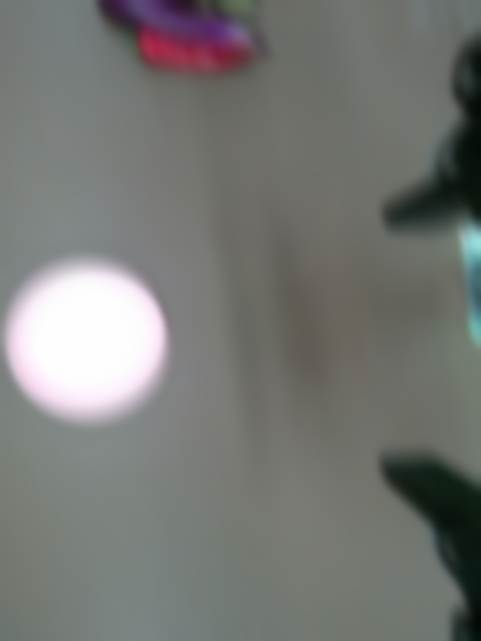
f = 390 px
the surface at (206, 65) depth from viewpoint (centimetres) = 56.2
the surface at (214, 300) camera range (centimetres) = 56.3
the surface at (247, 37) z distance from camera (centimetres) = 55.6
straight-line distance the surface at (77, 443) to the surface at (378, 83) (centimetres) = 72.1
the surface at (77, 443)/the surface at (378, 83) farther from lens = surface at (378, 83)
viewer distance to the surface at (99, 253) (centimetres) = 52.8
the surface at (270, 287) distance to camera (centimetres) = 58.3
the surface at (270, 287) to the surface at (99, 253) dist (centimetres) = 24.6
